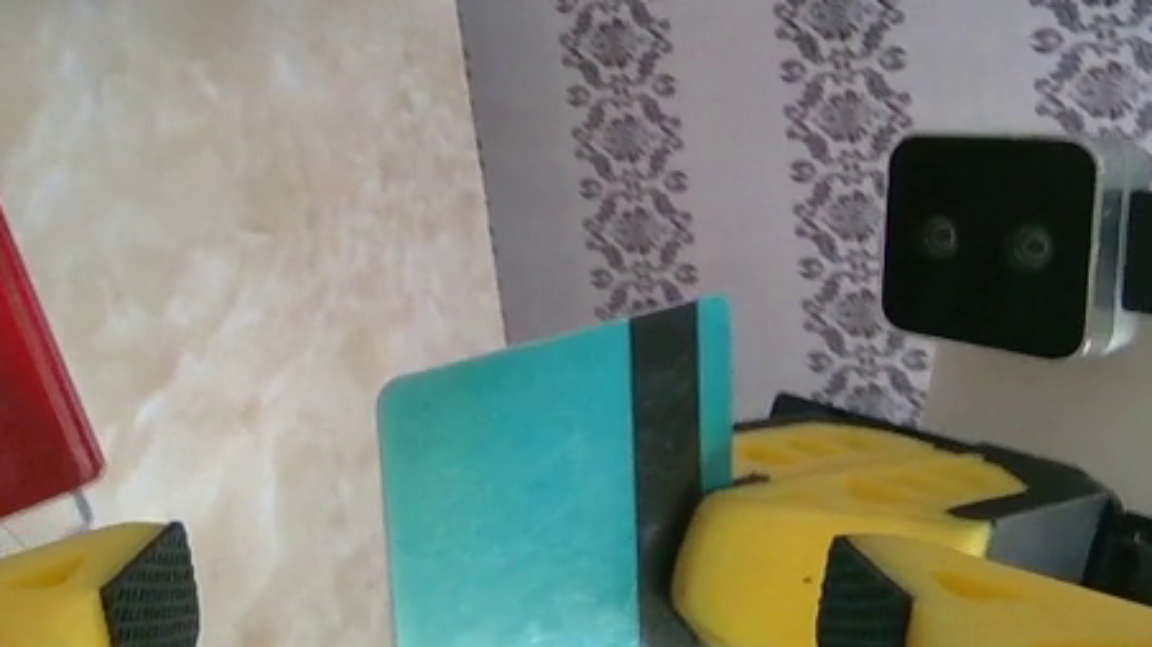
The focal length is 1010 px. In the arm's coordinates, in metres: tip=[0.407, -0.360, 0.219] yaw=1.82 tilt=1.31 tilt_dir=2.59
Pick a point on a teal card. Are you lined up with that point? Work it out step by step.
Teal card: at (518, 561)
Where the gripper would land if lowered straight down: left of the picture
Offset right in the picture ≈ 0.025 m
Offset up in the picture ≈ 0.000 m
Picture right, in the arm's axes = (cos(yaw), sin(yaw)) = (cos(1.82), sin(1.82)) = (-0.247, 0.969)
Picture up, in the arm's axes = (-sin(yaw), cos(yaw)) = (-0.969, -0.247)
Move = offset right × picture right + offset up × picture up = 0.025 × (-0.247, 0.969) + 0.000 × (-0.969, -0.247) = (-0.006, 0.024) m
Goal = tip + move = (0.407, -0.360) + (-0.006, 0.024) = (0.401, -0.336) m
Length of the move = √((-0.006)² + 0.024²) = 0.025 m
Lined up (within 0.02 m)? 0.025 ≥ 0.02, so no
